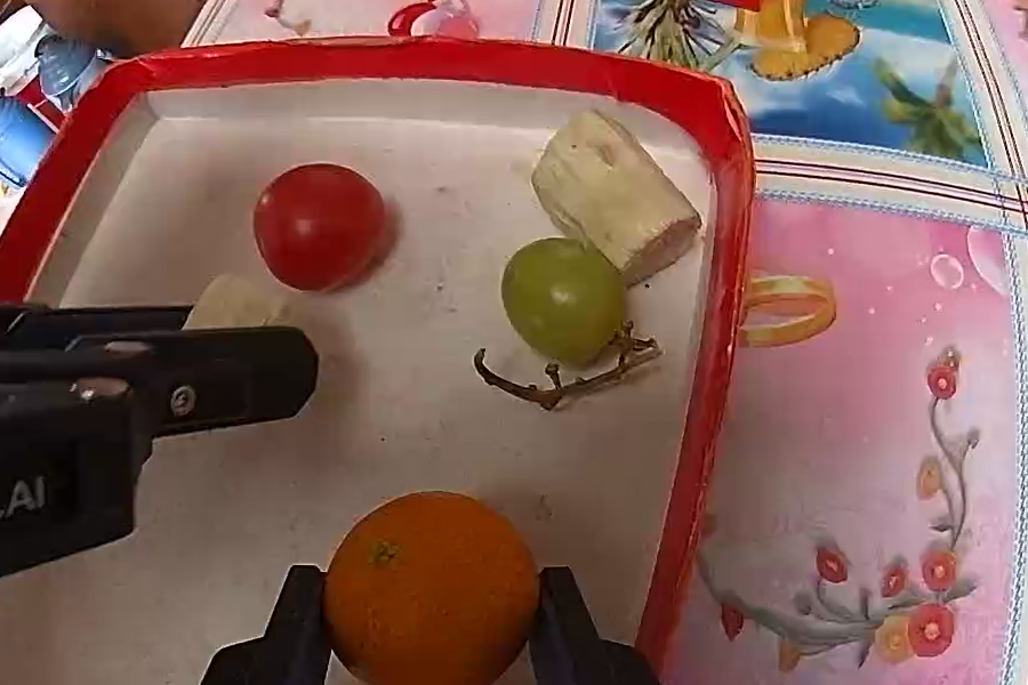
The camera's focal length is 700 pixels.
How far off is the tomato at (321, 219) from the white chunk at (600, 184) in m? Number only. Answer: 0.064
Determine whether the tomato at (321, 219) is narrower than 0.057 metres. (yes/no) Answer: yes
